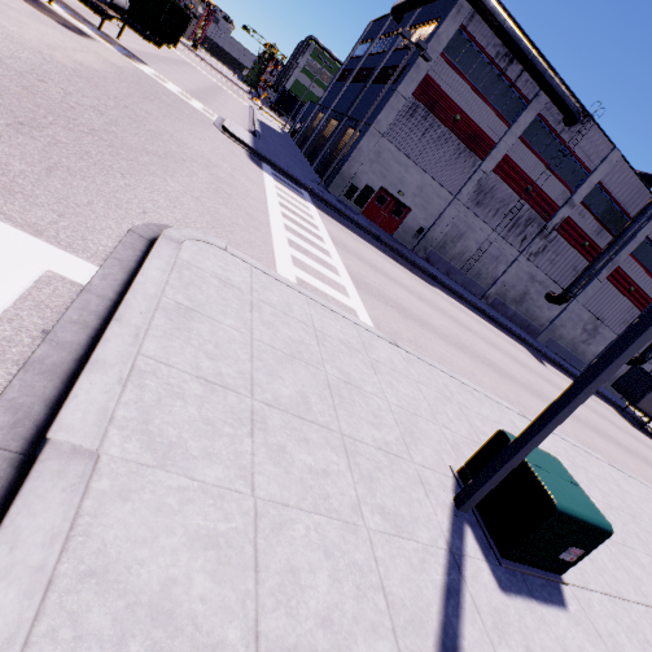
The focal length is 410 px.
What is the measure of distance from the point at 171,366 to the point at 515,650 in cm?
436

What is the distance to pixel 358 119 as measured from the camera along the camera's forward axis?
28.4 metres

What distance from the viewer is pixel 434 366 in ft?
32.7

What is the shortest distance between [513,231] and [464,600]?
3175cm

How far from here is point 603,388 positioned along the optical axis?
136 ft

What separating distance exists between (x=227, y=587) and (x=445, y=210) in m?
29.7

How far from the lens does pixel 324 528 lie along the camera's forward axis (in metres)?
3.86

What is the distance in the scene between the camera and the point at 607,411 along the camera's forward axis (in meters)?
28.6

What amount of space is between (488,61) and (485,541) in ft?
94.2

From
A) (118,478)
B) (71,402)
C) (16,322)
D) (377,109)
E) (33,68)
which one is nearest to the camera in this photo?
(118,478)

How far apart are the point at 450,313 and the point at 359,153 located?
12.9 m

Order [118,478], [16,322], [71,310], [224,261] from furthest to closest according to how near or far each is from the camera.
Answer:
1. [224,261]
2. [71,310]
3. [16,322]
4. [118,478]

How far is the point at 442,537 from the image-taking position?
4.80 m

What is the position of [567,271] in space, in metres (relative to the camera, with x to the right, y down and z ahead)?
(20.74, -4.75, 33.89)

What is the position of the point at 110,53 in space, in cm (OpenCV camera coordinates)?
(-959, -1228, 1872)

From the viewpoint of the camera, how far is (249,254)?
29.9ft

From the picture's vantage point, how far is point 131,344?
165 inches

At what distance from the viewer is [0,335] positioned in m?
3.78

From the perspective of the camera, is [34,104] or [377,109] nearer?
[34,104]

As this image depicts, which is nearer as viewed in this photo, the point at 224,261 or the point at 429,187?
the point at 224,261

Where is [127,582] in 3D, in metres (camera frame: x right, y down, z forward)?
(-1.15, 1.49, 2.62)

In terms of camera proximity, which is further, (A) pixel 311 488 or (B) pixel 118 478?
(A) pixel 311 488

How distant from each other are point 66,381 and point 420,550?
374 centimetres
